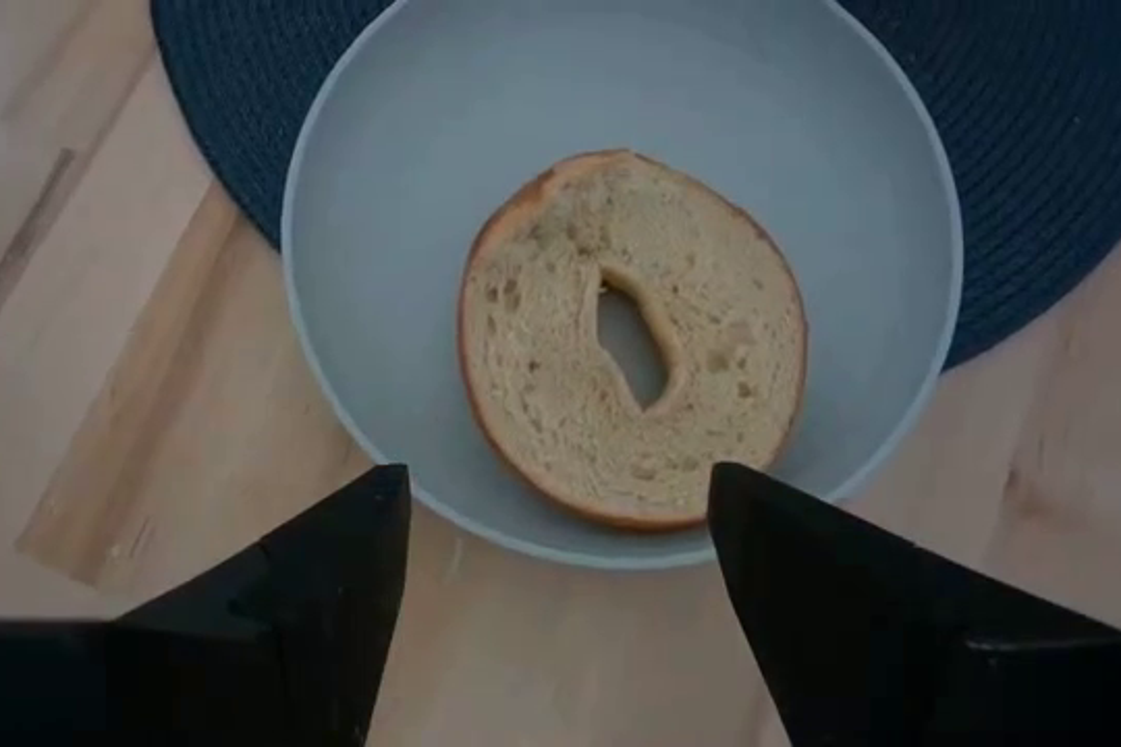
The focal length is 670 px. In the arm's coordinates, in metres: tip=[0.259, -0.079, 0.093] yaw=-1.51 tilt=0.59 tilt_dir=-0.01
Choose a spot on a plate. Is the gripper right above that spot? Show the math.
Plate: at (750, 90)
Going straight down, the gripper lands at: (536, 517)
Offset right in the image ≈ 0.072 m
Offset up in the image ≈ 0.137 m
Image right, in the arm's axes = (cos(yaw), sin(yaw)) = (cos(-1.51), sin(-1.51)) = (0.061, -0.998)
Image up, in the arm's axes = (-sin(yaw), cos(yaw)) = (0.998, 0.061)
Move = offset right × image right + offset up × image up = 0.072 × (0.061, -0.998) + 0.137 × (0.998, 0.061) = (0.141, -0.063) m
Target = tip + move = (0.259, -0.079) + (0.141, -0.063) = (0.400, -0.142) m
Length of the move = √(0.141² + (-0.063)²) = 0.154 m
Lined up (within 0.02 m)? 0.154 ≥ 0.02, so no
